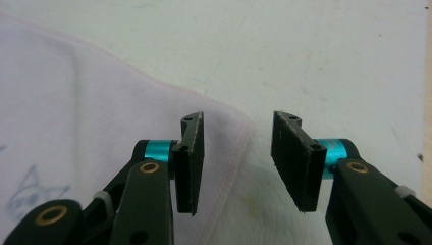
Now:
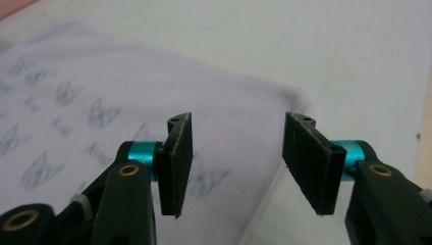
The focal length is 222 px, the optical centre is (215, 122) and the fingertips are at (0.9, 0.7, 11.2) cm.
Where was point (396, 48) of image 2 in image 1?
[385, 30]
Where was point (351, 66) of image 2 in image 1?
[332, 58]
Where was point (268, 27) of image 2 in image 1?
[227, 3]
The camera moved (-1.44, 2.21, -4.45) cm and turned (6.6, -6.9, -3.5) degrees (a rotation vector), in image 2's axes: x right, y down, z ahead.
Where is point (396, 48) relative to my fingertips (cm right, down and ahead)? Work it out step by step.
In image 1: (385, 30)
Lens distortion: small
Corrected for the turn = (385, 30) rotated by (-6.6, 6.9, 3.5) degrees = (429, 62)
Shift in x = 429 - 396 = 33 px
Pixels from centre = 429 - 215 = 214 px
Depth = (focal length * move right - pixels from centre * move ahead) / shift = (222 * (-1.44) - 214 * (-4.45)) / 33 = (-319.68 - (-952.3)) / 33 = 632.62 / 33 = 19.2 cm
Right of the camera = (x - centre x) * depth / focal length = (396 - 215) * 19.2 / 222 = 15.7 cm
Down from the camera = (y - centre y) * depth / focal length = (48 - 122) * 19.2 / 222 = -6.4 cm
Offset = (right, down, depth) - fingertips = (15.7, -6.4, 19.2) - (0.9, 0.7, 11.2) = (14.8, -7.1, 8.0) cm
Would the fingertips close on that exact spot? no
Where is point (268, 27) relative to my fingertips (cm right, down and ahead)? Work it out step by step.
In image 1: (227, 3)
Lens distortion: small
Corrected for the turn = (227, 3) rotated by (-6.6, 6.9, 3.5) degrees = (259, 34)
Shift in x = 259 - 268 = -9 px, too small to triangulate
Depth by eye ~ 24.0 cm
Right of the camera = (x - centre x) * depth / focal length = (268 - 215) * 24.0 / 222 = 5.7 cm
Down from the camera = (y - centre y) * depth / focal length = (27 - 122) * 24.0 / 222 = -10.3 cm
Offset = (right, down, depth) - fingertips = (5.7, -10.3, 24.0) - (0.9, 0.7, 11.2) = (4.8, -11.0, 12.8) cm
Would the fingertips close on that exact spot? no
